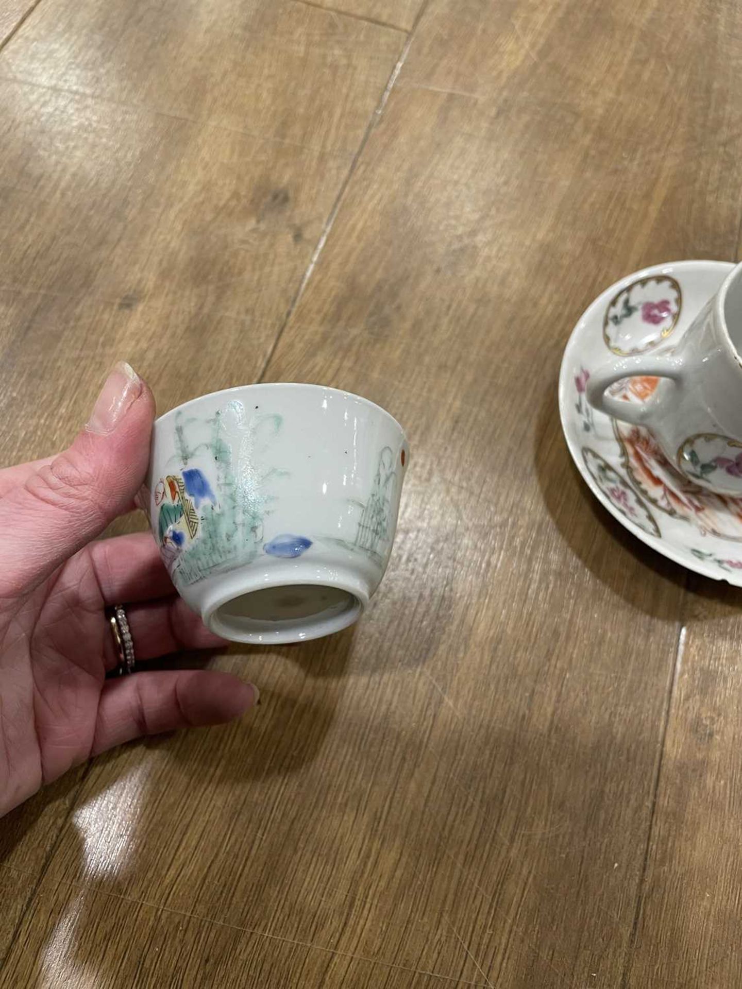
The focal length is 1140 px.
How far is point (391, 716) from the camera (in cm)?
39.1
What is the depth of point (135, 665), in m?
0.407
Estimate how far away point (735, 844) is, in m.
0.380
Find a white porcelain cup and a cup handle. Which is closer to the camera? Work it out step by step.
White porcelain cup: at (275, 507), depth ≈ 31.0 cm
Cup handle: at (632, 371), depth ≈ 37.7 cm
Comparison: 31.0 < 37.7
Closer: white porcelain cup
